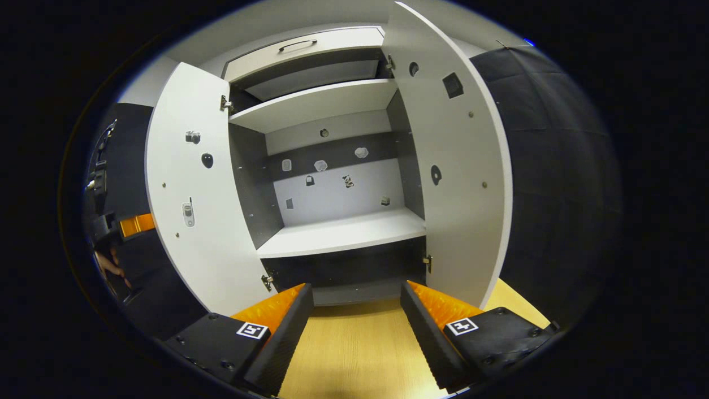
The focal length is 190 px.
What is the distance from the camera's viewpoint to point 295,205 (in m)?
0.65

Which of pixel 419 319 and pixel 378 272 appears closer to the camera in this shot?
pixel 419 319

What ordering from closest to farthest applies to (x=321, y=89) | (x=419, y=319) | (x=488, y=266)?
(x=419, y=319) → (x=488, y=266) → (x=321, y=89)

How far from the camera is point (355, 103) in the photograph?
1.623 ft

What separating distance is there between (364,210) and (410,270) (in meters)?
0.29

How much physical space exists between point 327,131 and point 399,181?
330 mm

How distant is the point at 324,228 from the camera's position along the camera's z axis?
566mm

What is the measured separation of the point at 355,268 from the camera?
592 millimetres

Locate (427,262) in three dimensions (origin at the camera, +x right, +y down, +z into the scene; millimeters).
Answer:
(188, 182, 411)

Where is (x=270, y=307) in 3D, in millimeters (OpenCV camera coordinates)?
(-59, 85, 94)

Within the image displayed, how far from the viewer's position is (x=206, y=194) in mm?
290

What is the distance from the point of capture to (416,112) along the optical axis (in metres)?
0.30

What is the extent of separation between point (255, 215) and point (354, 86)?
49.4 cm

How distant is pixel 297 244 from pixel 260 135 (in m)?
0.47

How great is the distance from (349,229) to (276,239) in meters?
0.23

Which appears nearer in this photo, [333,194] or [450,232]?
[450,232]

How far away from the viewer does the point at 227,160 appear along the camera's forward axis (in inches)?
14.63

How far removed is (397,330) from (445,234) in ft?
1.17

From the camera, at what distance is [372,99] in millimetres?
483

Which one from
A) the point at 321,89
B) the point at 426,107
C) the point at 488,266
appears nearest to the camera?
the point at 488,266

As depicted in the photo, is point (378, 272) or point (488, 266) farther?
point (378, 272)

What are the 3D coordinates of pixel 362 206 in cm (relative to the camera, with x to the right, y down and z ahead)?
(3.0, 2.9, 65.1)

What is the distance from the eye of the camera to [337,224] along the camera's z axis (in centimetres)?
57.8
